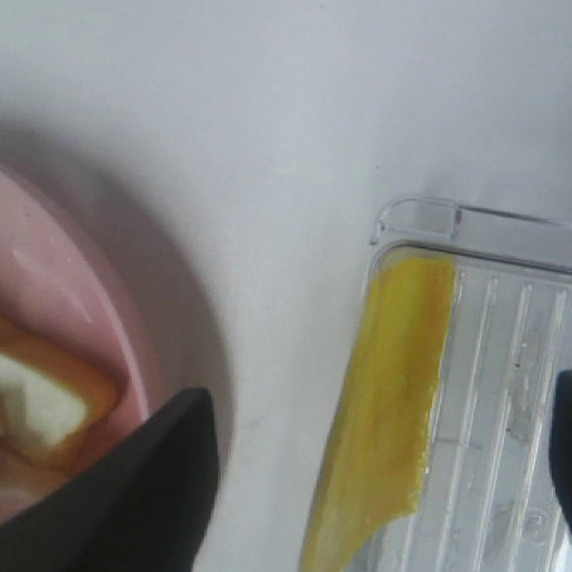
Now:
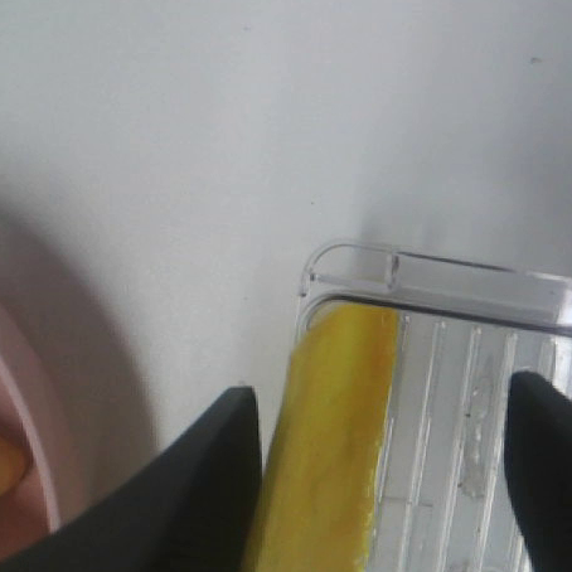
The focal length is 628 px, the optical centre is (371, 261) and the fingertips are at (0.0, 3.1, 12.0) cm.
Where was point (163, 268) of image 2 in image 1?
[240, 224]
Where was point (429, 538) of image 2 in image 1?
[477, 478]
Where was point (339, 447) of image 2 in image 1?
[399, 389]
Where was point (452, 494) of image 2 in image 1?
[501, 438]
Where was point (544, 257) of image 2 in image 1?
out of view
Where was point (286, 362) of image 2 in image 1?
[356, 305]
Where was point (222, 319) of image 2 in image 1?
[294, 270]
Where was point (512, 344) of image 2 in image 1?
[561, 301]
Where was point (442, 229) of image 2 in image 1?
[501, 186]
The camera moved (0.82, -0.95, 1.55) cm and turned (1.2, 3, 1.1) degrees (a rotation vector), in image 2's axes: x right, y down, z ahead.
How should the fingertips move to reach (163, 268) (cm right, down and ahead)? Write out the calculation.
Same point in image 1: (240, 224)
Lens distortion: small
With the camera's turn undone = (240, 224) rotated by (-1.2, -3, -1.1) degrees = (205, 240)
Parallax in x = 205 - 163 = 42 px
Pixels from centre = 205 - 371 = -166 px
Depth = (focal length · move right - pixels from centre · move ahead) / parallax = (628 · 0.82 - (-166) · 1.55) / 42 = (514.96 - (-257.3)) / 42 = 772.26 / 42 = 18.4 cm
Right of the camera = (x - centre x) · depth / focal length = (163 - 371) · 18.4 / 628 = -6.1 cm
Down from the camera = (y - centre y) · depth / focal length = (268 - 261) · 18.4 / 628 = 0.2 cm
Offset = (right, down, depth) - fingertips = (-6.1, 0.2, 18.4) - (0.0, 3.1, 12.0) = (-6.1, -2.9, 6.4) cm
Between the fingers? no
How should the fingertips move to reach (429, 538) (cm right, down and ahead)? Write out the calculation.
Same point in image 1: (477, 478)
Lens distortion: small
With the camera's turn undone = (477, 478) rotated by (-1.2, -3, -1.1) degrees = (448, 489)
Parallax in y = 489 - 538 = -49 px
Pixels from centre = 489 - 261 = 228 px
Depth = (focal length · move down - pixels from centre · move ahead) / parallax = (628 · (-0.95) - 228 · 1.55) / (-49) = (-596.6 - 353.4) / (-49) = -950 / (-49) = 19.4 cm
Right of the camera = (x - centre x) · depth / focal length = (429 - 371) · 19.4 / 628 = 1.8 cm
Down from the camera = (y - centre y) · depth / focal length = (538 - 261) · 19.4 / 628 = 8.6 cm
Offset = (right, down, depth) - fingertips = (1.8, 8.6, 19.4) - (0.0, 3.1, 12.0) = (1.8, 5.5, 7.4) cm
Between the fingers? no
